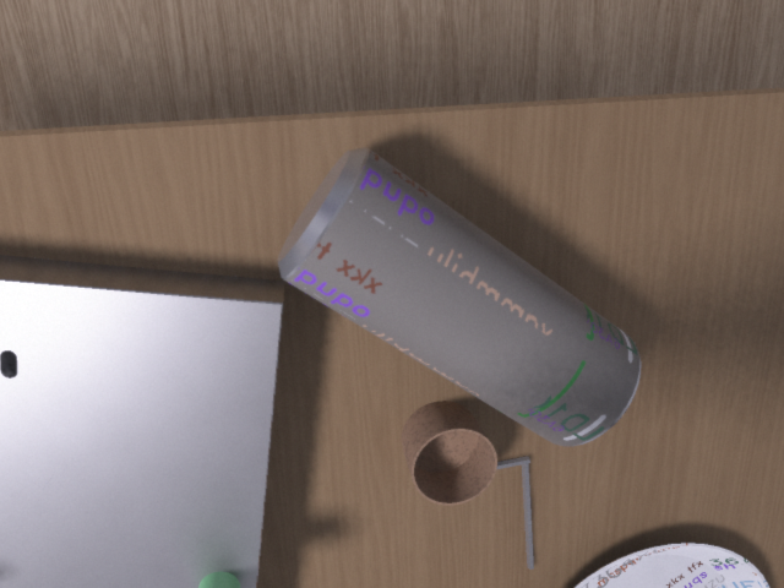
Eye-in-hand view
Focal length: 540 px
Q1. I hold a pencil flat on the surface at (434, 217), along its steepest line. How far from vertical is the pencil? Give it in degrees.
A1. 40

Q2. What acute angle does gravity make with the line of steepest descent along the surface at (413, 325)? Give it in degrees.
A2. 62

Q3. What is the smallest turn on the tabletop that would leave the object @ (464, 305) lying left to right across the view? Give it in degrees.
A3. 35

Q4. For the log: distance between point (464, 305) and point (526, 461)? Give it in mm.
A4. 118

